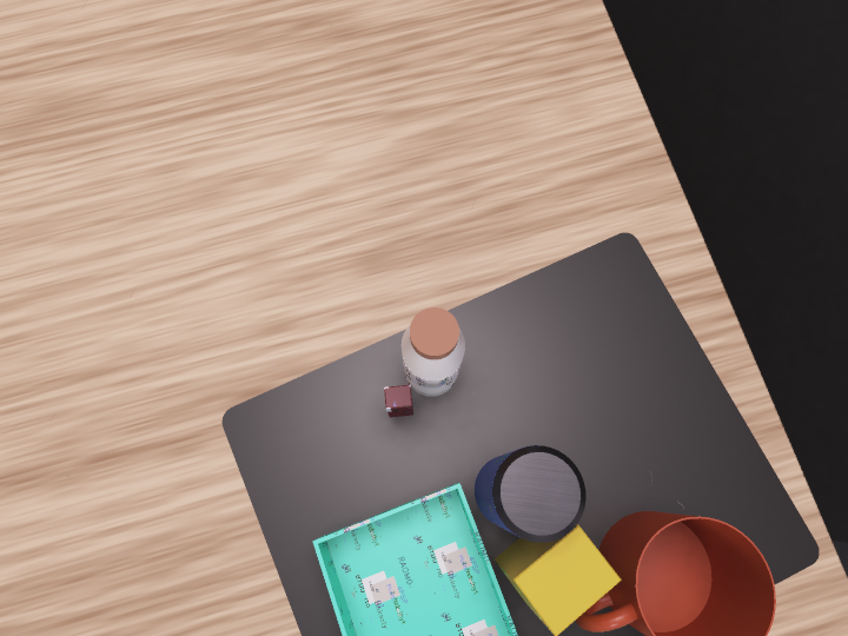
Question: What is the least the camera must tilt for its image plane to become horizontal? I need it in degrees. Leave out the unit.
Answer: 15

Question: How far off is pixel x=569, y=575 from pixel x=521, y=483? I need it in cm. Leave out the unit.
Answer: 7

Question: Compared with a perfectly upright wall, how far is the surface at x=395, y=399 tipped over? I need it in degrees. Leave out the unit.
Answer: 89

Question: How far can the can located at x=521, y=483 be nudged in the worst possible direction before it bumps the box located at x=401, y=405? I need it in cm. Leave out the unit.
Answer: 7

